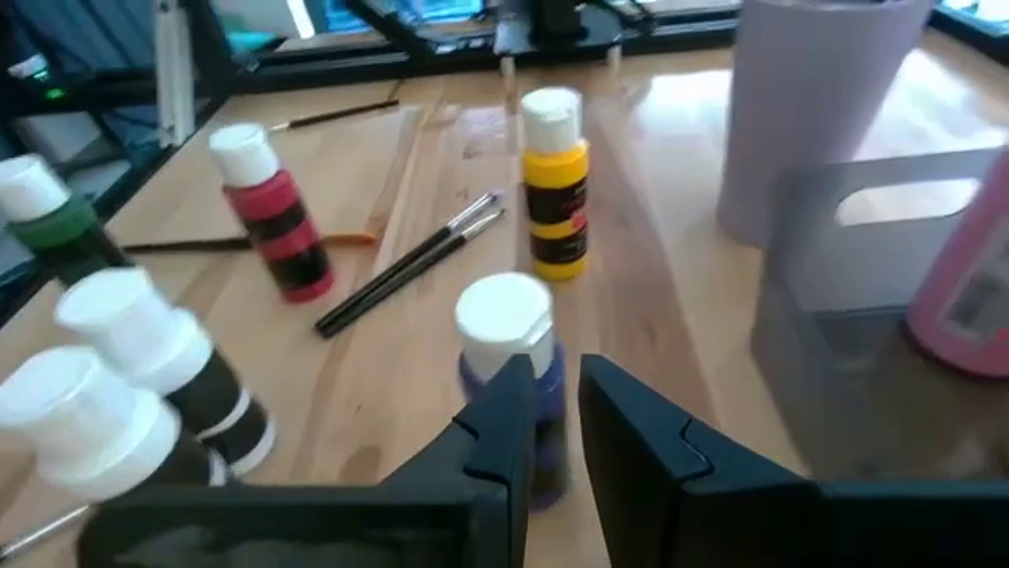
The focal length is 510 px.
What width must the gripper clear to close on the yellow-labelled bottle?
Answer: It measures about 0.029 meters.
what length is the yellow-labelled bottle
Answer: 0.100 meters or so.
